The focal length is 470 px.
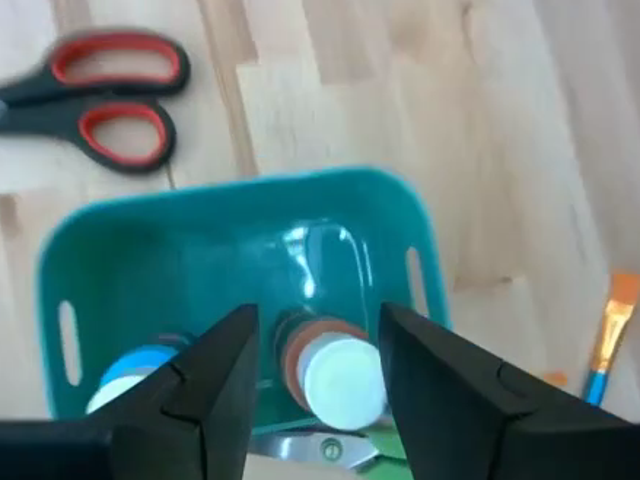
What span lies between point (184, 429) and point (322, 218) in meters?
0.196

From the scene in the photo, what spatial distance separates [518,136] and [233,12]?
0.171 meters

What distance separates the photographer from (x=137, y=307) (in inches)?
8.81

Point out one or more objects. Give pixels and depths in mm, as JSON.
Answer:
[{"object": "brown white-capped pot", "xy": [336, 375], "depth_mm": 142}]

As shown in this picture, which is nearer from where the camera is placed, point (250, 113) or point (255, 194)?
point (255, 194)

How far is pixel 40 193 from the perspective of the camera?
0.736 feet

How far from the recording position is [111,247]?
215 mm

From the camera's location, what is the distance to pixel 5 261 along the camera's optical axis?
219 millimetres

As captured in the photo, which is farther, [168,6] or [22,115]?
[168,6]

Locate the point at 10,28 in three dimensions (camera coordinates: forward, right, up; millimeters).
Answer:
(228, -160, 109)

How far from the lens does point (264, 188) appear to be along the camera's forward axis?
0.660 feet

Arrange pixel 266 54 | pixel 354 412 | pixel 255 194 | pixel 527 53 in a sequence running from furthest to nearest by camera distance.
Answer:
pixel 527 53, pixel 266 54, pixel 255 194, pixel 354 412

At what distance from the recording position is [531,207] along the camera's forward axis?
0.887ft

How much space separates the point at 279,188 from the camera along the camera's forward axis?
205 mm

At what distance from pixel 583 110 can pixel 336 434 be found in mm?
227

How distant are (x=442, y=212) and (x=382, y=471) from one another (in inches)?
5.38

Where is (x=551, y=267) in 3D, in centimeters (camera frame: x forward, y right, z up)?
(26.9, 12.6, -1.5)

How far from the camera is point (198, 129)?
0.793 ft
